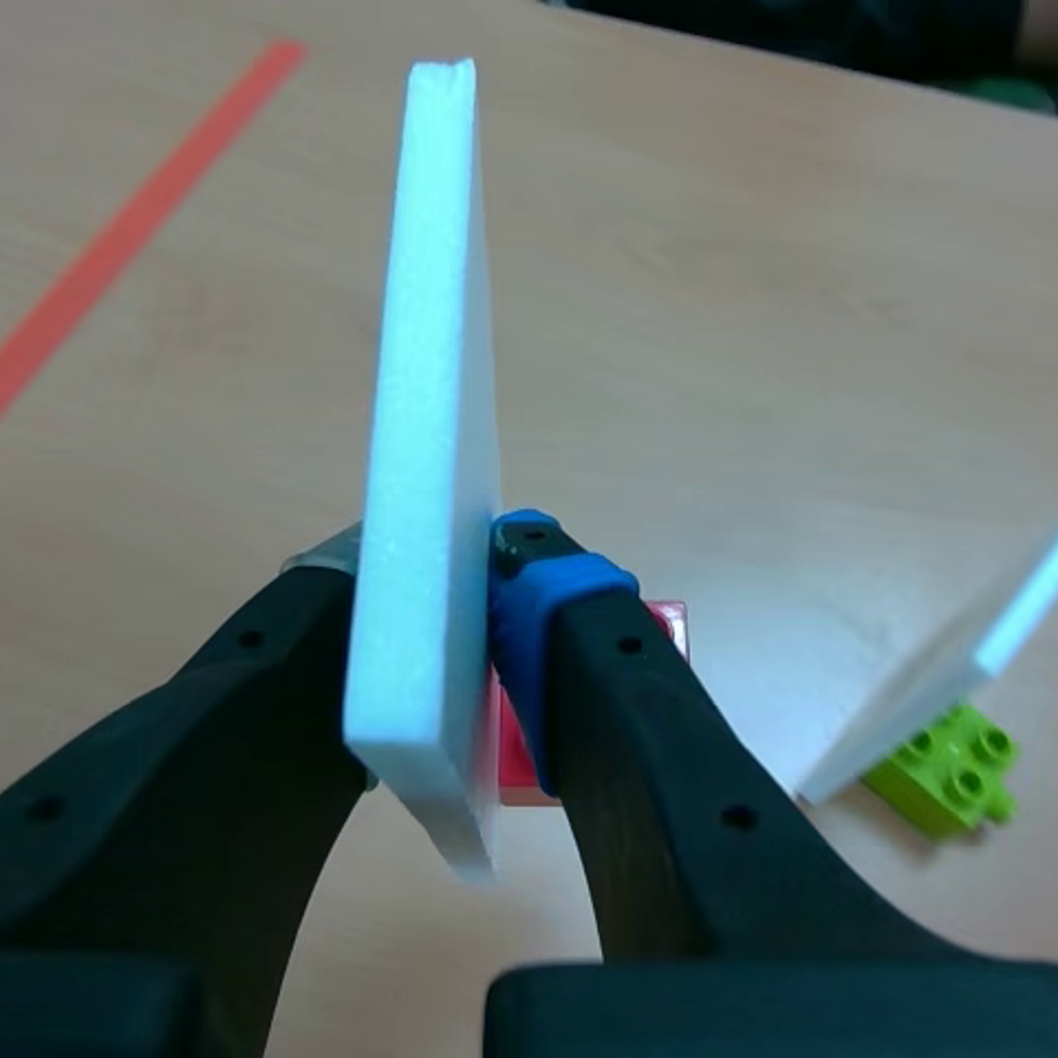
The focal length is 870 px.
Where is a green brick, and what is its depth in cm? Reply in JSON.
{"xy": [953, 772], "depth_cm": 23.3}
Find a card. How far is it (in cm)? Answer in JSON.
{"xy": [428, 441], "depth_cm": 8.2}
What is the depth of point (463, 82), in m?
0.099
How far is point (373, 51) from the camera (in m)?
0.451
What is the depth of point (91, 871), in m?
0.060
